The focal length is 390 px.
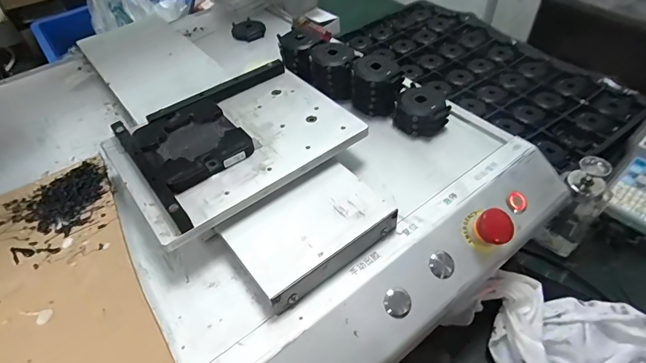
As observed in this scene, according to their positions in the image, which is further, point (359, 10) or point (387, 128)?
point (359, 10)

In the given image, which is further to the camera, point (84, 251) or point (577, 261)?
point (577, 261)

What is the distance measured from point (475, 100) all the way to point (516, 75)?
0.115 m

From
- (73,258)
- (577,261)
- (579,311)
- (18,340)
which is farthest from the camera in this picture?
(577,261)

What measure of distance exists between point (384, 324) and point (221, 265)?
0.133 metres

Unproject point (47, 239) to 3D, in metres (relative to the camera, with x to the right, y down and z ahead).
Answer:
(-0.233, 0.049, 0.332)

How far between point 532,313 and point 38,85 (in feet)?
2.129

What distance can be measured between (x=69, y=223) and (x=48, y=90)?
266 mm

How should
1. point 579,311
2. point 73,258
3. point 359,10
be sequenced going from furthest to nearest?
1. point 359,10
2. point 579,311
3. point 73,258

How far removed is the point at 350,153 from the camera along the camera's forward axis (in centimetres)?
38.6

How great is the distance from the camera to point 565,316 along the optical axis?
39.3 centimetres

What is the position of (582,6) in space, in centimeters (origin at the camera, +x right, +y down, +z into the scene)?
(81.6, -55.0, 123.5)

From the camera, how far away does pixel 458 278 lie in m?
0.312

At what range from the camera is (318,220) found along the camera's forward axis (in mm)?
306

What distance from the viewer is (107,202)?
35.5 cm

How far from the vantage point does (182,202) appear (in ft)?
0.986

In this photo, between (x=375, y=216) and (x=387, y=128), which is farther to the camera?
(x=387, y=128)

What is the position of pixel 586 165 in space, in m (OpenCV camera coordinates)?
(0.274, -0.017, 0.408)

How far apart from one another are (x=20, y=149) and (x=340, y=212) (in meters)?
0.367

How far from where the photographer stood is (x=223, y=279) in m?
0.303

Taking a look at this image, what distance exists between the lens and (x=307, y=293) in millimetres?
287

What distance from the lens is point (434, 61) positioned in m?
0.734

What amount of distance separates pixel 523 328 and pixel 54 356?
1.288ft
